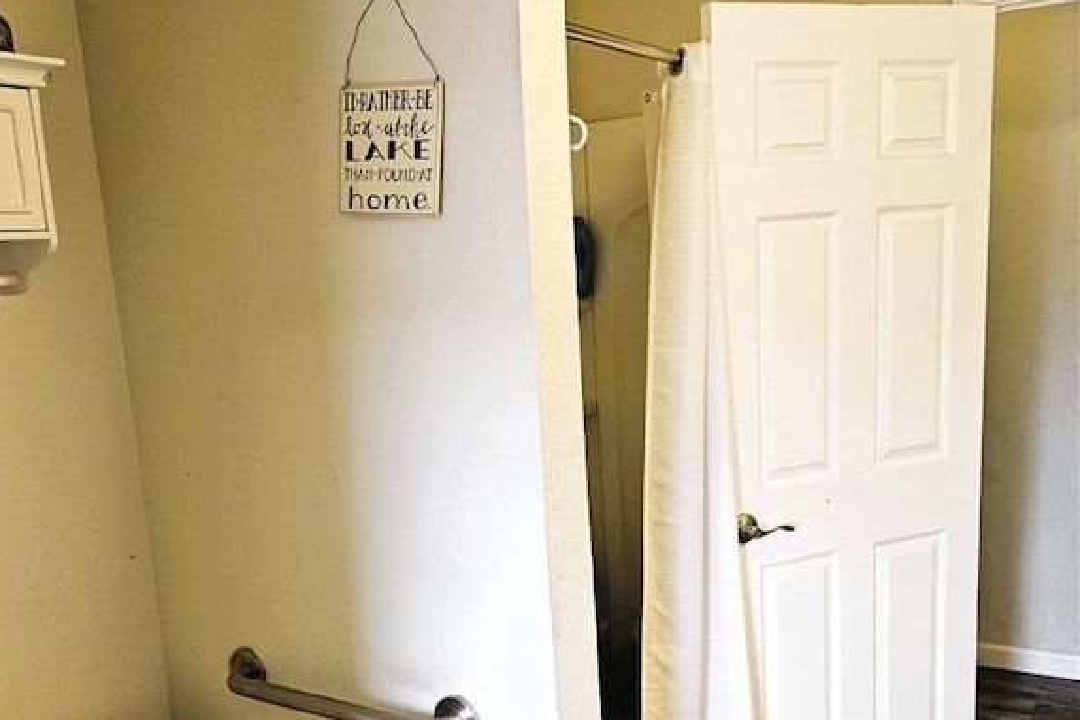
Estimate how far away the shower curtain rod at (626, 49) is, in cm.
190.2
